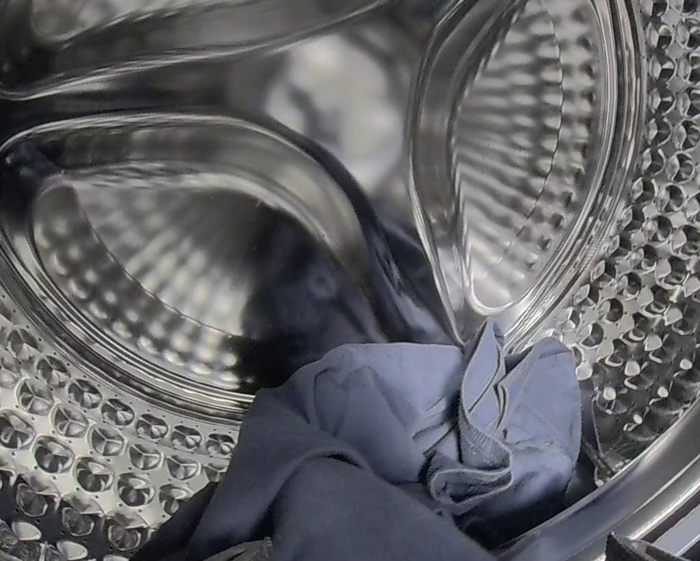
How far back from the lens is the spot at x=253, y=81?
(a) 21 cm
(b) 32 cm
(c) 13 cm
a
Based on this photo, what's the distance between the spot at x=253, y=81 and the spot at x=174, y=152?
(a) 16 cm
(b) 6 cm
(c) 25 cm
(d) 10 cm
b
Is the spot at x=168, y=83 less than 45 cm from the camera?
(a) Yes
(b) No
a
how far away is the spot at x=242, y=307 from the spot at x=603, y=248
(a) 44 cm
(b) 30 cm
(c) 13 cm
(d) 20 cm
b
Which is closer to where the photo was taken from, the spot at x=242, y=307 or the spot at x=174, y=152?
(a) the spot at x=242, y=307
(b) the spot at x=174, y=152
b
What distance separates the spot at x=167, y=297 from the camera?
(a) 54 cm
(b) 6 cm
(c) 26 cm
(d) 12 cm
c
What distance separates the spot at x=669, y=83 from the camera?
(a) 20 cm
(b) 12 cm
a
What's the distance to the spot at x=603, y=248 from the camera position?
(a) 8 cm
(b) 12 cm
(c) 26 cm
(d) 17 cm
c
